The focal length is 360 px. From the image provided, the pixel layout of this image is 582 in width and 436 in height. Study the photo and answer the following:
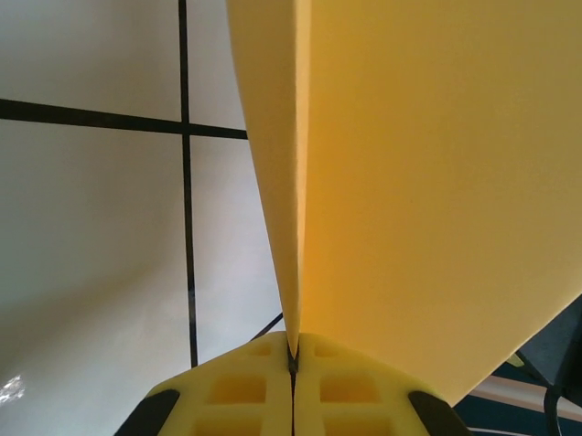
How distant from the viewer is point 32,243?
0.080 meters

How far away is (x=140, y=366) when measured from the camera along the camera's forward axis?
11.2 centimetres

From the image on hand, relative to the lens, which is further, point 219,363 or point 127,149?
point 127,149

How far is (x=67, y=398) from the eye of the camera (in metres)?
0.090

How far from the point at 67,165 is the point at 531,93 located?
0.373ft

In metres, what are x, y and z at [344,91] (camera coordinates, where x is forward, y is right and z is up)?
(0.083, 0.012, 0.029)

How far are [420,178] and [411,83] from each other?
23 mm

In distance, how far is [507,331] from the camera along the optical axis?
10.8 centimetres

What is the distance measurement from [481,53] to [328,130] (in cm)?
4.0

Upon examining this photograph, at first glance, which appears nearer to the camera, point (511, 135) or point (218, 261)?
point (511, 135)

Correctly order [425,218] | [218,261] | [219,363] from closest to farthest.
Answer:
[219,363], [425,218], [218,261]

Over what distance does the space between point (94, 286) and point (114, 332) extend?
16 mm

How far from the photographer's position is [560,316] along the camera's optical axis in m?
0.149

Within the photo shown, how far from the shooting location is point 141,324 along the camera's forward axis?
112mm

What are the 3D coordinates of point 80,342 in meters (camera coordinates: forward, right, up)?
(0.092, -0.055, -0.032)

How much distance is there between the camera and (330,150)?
87 mm

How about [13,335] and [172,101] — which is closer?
[13,335]

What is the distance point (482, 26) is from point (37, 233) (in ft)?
0.365

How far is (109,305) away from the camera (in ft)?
0.329

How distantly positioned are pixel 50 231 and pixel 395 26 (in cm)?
9.2

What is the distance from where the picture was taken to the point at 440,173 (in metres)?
0.092

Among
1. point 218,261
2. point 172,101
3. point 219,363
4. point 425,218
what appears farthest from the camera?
point 218,261

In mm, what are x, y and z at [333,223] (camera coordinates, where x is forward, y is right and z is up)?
(93, 11, -1)
